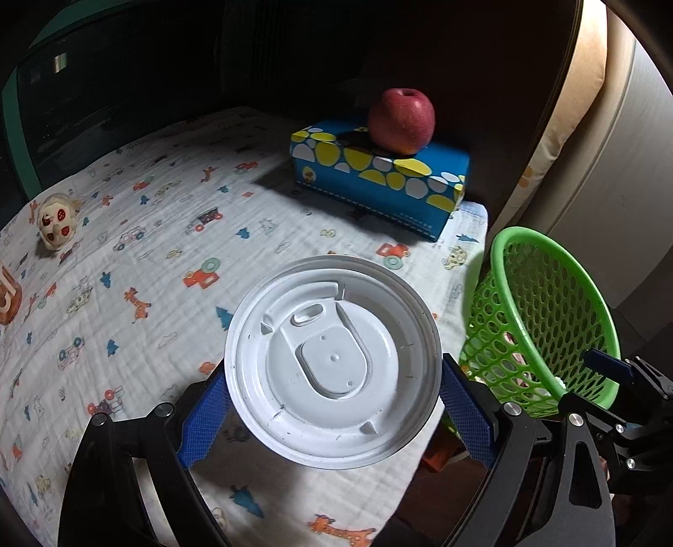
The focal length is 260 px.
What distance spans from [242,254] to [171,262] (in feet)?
0.285

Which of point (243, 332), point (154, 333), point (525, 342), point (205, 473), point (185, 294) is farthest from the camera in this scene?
point (185, 294)

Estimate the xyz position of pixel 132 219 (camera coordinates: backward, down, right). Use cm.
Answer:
(-28.8, -9.9, -30.1)

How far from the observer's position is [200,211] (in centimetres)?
30.7

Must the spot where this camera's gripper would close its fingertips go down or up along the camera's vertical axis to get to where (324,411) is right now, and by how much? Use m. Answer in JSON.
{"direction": "down", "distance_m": 0.018}

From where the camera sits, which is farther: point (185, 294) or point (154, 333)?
point (185, 294)

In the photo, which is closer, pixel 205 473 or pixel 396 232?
pixel 205 473

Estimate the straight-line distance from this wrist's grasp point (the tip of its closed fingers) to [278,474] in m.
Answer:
0.110

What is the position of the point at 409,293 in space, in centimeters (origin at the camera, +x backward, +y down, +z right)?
(-11.9, 0.3, 3.5)

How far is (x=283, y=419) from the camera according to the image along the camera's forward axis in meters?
0.095

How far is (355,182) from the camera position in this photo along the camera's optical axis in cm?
30.5

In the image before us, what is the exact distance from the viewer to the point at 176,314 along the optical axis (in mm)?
216

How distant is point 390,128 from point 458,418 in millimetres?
273

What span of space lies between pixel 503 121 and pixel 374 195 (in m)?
0.243

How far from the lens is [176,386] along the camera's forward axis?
17.7 cm

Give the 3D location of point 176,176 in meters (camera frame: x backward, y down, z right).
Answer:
(-0.360, -0.192, -0.277)

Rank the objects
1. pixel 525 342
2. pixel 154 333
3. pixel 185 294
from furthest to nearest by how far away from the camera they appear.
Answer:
pixel 185 294, pixel 154 333, pixel 525 342

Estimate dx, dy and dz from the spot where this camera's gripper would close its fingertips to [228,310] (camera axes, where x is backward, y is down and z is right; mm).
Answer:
(-98, -12, -100)

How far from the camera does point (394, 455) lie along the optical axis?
16.2cm

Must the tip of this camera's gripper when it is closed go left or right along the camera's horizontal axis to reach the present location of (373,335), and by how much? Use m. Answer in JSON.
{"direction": "right", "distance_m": 0.018}

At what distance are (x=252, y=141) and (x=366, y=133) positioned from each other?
272 mm

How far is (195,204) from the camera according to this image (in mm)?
315

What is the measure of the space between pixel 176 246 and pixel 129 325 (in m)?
0.111

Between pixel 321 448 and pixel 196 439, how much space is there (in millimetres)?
49

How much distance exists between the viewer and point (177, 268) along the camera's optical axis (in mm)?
248

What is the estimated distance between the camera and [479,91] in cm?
25.4

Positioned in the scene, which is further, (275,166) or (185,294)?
(275,166)
